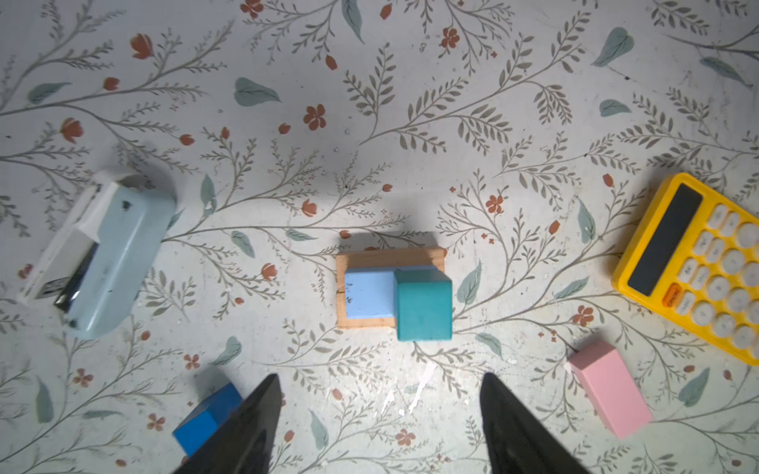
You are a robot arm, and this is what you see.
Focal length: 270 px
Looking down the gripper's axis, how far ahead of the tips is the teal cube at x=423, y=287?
It's 5.3 centimeters.
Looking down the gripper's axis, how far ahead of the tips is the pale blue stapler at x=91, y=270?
It's 8.2 centimeters.
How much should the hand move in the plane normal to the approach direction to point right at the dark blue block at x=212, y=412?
The gripper should go 11.1 centimeters left and 8.9 centimeters down.
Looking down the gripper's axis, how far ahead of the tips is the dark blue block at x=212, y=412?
It's 5.0 centimeters.
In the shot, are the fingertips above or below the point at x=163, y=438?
The fingertips appear above the point at x=163, y=438 in the shot.
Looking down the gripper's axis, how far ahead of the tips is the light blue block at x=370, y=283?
It's 7.8 centimeters.
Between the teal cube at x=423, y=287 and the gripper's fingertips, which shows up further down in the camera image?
The gripper's fingertips are further down in the camera image.
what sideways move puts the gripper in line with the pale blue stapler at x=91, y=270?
Roughly 18.0 centimeters left.
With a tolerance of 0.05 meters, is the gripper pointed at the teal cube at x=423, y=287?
Yes
